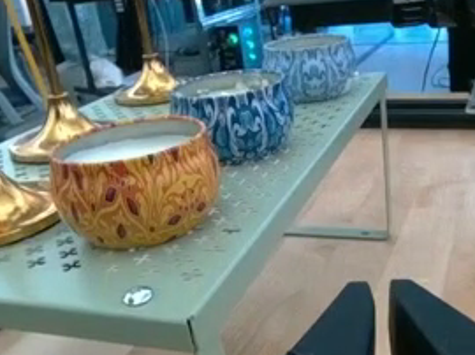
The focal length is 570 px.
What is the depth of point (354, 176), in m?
0.605
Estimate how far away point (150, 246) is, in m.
0.205
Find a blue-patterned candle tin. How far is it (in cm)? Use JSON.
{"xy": [310, 60], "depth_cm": 35.6}
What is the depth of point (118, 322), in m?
0.171
